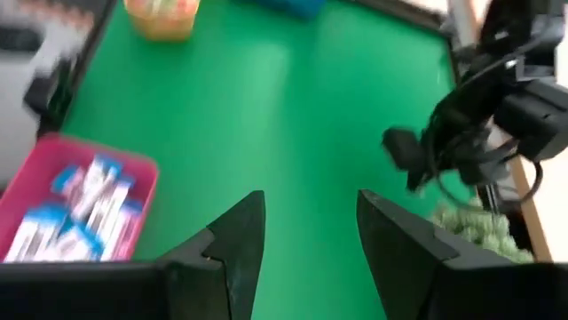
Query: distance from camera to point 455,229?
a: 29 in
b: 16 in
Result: b
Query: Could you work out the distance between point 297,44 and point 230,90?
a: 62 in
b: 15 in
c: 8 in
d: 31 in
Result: c
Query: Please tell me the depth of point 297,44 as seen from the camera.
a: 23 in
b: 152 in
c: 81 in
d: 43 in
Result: a
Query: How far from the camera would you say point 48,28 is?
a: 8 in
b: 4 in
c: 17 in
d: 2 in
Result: c
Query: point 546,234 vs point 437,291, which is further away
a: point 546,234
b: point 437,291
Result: a
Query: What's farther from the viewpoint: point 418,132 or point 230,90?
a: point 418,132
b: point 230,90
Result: a
